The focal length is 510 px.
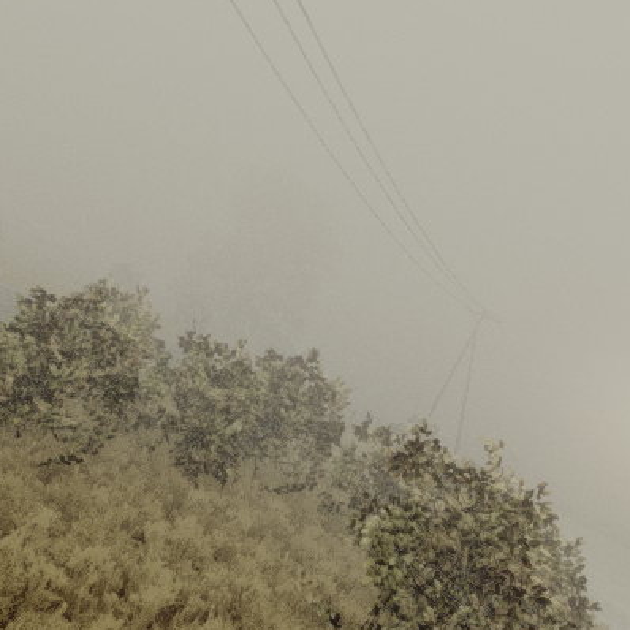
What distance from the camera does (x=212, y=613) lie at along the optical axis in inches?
290

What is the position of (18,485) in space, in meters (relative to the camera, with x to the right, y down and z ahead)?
(-4.03, 2.33, 7.58)

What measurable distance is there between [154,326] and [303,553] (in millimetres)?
7200

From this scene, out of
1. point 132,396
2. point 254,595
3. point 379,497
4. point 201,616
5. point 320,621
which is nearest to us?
point 201,616

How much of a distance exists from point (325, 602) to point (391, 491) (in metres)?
4.70

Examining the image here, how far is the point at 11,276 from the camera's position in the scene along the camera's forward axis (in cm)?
2665

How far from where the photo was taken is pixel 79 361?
9.47 m

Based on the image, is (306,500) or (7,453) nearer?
(7,453)

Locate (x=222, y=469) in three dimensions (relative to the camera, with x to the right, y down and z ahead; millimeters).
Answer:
(-1867, 3238, 11089)

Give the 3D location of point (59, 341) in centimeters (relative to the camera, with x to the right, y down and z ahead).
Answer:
(-427, 43, 917)

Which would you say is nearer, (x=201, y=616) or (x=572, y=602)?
(x=201, y=616)

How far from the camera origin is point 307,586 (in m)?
7.96

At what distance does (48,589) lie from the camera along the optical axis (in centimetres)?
644

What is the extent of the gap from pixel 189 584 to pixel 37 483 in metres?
2.94

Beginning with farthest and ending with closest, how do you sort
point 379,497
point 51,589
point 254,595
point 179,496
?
point 379,497 > point 179,496 > point 254,595 > point 51,589

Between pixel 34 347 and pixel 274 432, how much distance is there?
6.42 metres

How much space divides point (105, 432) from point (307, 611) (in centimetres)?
547

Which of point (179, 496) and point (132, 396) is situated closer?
point (132, 396)

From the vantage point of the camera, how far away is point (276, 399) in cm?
1359

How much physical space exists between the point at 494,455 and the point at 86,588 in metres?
5.96

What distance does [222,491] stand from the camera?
11.8m

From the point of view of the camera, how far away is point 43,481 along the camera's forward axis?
366 inches
